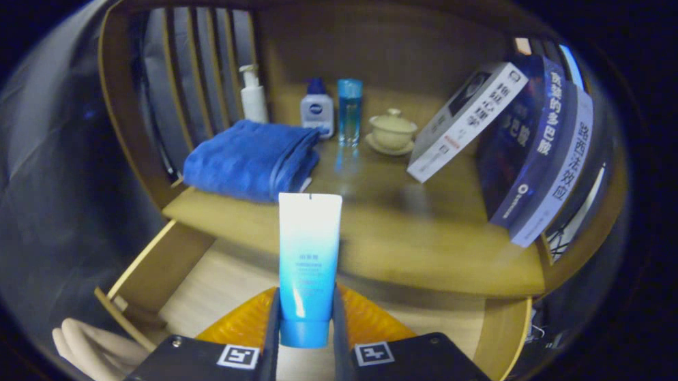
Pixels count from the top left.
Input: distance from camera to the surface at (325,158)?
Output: About 14.4 in.
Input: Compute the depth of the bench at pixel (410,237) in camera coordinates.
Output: About 9.1 in.
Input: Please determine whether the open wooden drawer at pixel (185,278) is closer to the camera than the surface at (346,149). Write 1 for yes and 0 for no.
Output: 1
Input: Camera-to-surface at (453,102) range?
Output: About 12.3 in.
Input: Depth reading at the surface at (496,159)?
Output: About 10.6 in.
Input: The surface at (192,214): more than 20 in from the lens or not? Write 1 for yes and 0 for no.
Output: 0
